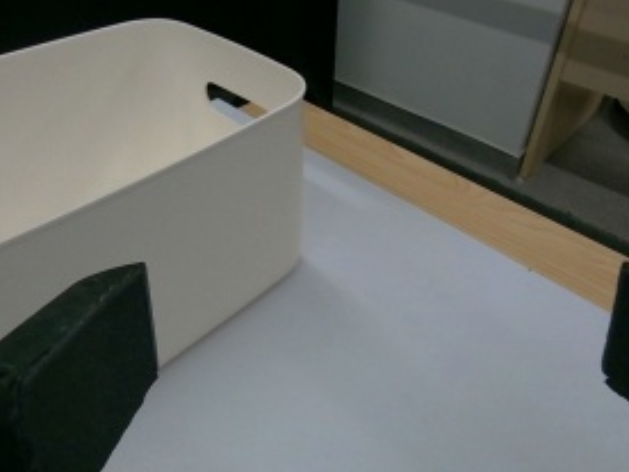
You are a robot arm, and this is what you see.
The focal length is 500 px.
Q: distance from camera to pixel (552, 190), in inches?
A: Maybe 58.2 inches.
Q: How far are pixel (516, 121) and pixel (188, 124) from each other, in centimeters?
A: Somewhere around 123.7 centimeters.
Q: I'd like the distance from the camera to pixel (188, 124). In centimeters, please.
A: Pixel (188, 124) sits about 42.2 centimeters away.
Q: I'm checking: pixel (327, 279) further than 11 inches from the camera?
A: Yes.
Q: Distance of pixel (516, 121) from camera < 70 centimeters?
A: No.
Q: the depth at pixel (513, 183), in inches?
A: Close to 59.4 inches.
